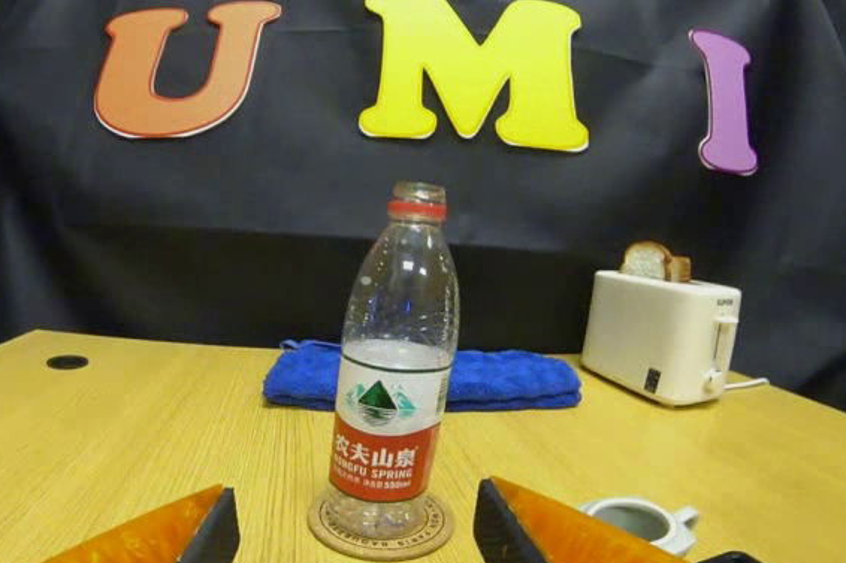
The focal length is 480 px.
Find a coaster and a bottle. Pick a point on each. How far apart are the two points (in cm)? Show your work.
Coaster: pixel (380, 532), depth ≈ 22.7 cm
Bottle: pixel (393, 377), depth ≈ 21.9 cm
Offset in the image plane ≈ 10.1 cm
Depth offset = 22.7 - 21.9 = 0.8 cm
Distance = √(offset in the image plane² + depth offset²) = √(10.1² + 0.8²) = 10.1 cm
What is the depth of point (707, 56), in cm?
56.2
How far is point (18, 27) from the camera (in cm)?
53.7
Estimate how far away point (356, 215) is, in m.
0.60
